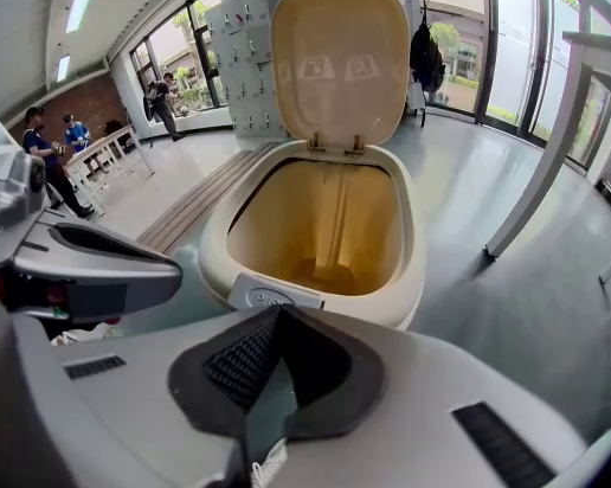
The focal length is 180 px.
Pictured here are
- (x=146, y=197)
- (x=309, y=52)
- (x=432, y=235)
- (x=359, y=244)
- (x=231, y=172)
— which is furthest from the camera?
(x=146, y=197)

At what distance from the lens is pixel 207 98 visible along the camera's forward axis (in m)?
2.454

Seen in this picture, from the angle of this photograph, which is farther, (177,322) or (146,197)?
(146,197)

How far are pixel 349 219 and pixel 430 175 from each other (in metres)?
0.847

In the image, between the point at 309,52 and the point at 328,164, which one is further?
the point at 328,164

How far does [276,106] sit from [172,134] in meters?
2.701

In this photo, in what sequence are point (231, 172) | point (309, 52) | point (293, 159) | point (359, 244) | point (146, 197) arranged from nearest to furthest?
point (309, 52) → point (293, 159) → point (359, 244) → point (231, 172) → point (146, 197)

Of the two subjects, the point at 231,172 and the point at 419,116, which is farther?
the point at 419,116

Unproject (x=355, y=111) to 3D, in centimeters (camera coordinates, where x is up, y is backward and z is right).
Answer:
(18.9, -21.7, 8.0)

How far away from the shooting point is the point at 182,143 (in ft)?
8.154

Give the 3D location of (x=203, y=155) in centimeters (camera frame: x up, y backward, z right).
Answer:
(117.1, -196.2, -137.1)

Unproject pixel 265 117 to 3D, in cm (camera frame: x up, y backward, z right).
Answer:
(159.5, -187.5, -47.1)

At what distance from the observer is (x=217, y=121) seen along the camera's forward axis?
2568 mm

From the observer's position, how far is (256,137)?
7.028 feet

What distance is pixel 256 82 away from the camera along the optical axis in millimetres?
1517

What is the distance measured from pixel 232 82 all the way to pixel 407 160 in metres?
2.223

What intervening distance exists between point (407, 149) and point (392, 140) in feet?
0.567

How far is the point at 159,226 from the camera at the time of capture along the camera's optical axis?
3.203 ft

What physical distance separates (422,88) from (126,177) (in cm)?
423.4

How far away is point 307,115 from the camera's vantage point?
0.234 metres

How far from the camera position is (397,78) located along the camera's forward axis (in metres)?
0.170

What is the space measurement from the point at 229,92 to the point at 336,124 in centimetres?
251.7

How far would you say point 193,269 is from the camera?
0.617m
